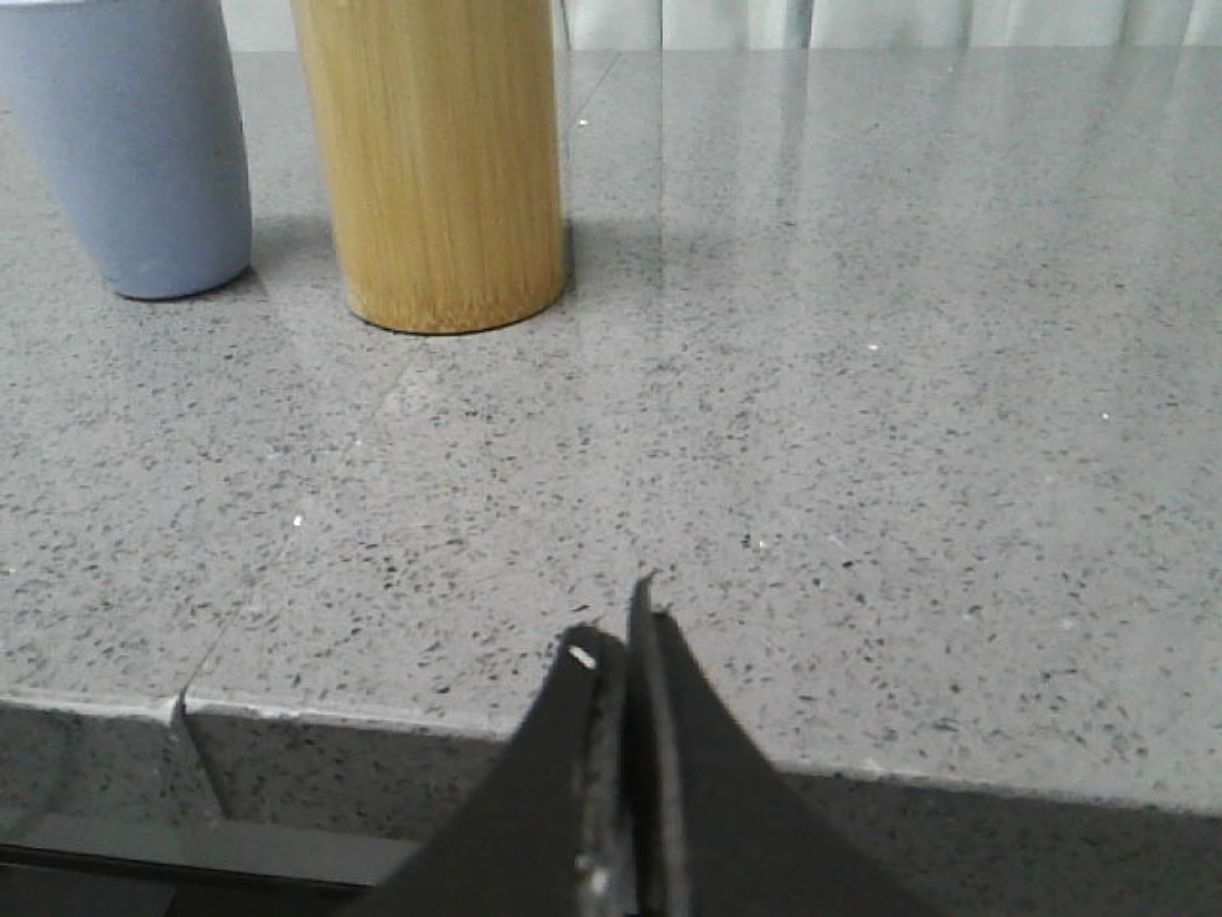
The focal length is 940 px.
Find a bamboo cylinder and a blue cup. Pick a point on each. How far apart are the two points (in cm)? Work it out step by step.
Bamboo cylinder: at (430, 90), depth ≈ 27.6 cm
Blue cup: at (121, 94), depth ≈ 30.4 cm
Offset in the image plane ≈ 10.4 cm
Depth offset = 30.4 − 27.6 = 2.8 cm
Total distance = √(offset in the image plane² + depth offset²) = √(10.4² + 2.8²) = 10.8 cm
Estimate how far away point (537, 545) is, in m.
0.225
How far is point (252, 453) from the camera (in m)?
0.264
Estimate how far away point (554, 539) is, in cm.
22.6
